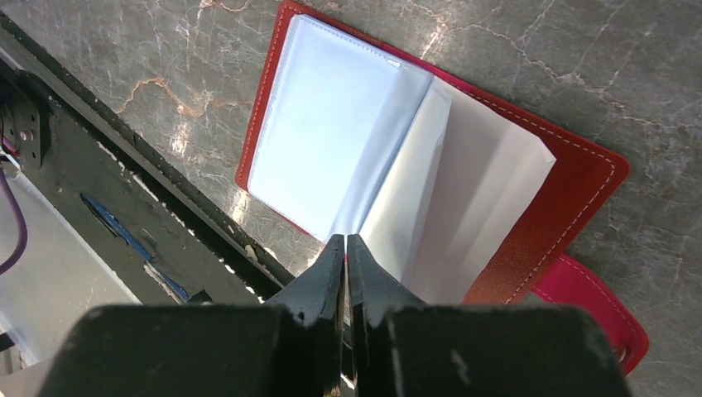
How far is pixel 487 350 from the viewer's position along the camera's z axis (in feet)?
0.102

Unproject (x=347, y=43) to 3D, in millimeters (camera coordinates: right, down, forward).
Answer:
(-1, -66, 150)

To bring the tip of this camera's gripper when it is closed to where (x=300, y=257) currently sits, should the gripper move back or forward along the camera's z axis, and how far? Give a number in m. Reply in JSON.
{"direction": "forward", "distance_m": 0.061}

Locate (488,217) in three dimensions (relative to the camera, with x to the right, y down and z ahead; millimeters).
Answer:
(57, 7, 145)

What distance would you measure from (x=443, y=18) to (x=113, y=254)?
0.330 meters

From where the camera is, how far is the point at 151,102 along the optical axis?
241mm

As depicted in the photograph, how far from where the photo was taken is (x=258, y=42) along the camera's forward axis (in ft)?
0.603

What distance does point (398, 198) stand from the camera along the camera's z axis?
0.160 metres

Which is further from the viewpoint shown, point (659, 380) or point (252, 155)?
point (252, 155)

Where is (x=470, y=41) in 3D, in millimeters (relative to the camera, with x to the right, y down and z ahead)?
(46, -60, 135)

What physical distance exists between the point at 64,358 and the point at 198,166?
220 mm

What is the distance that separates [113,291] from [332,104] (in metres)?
0.317

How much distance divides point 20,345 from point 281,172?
26.44 inches

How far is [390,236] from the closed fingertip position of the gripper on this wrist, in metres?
0.027

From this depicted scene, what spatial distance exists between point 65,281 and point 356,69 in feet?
1.427

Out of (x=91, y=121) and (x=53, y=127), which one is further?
(x=53, y=127)

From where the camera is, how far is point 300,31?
16.0 centimetres

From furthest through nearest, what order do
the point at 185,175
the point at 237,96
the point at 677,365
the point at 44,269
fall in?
the point at 44,269 → the point at 185,175 → the point at 237,96 → the point at 677,365

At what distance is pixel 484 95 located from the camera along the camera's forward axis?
5.30 inches

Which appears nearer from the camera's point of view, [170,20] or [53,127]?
[170,20]

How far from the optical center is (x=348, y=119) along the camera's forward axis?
0.159 meters

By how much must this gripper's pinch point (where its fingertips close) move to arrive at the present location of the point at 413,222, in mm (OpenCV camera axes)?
(30, -7, 10)

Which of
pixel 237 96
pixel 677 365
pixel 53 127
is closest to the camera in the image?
pixel 677 365

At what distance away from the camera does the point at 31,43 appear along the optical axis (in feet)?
1.002

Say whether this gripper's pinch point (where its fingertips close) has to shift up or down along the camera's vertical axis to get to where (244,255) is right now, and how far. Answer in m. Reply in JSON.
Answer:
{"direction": "down", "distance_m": 0.022}

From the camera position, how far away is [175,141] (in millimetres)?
240

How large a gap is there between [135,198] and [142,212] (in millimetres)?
13
